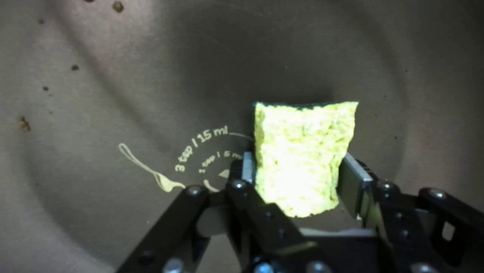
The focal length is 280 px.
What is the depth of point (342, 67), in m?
0.15
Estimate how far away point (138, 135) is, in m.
0.16
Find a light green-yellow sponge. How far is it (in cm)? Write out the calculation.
Position in the image: (303, 135)
Opposite edges: (256, 160), (341, 159)
Size in the image = √((341 − 256)² + (160 − 159)²) = 85 px
True size ≈ 4.6 cm
Depth = focal length × true size ÷ size in the image = 280 × 4.6 ÷ 85 = 15.2 cm
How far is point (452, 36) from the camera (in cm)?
14.2
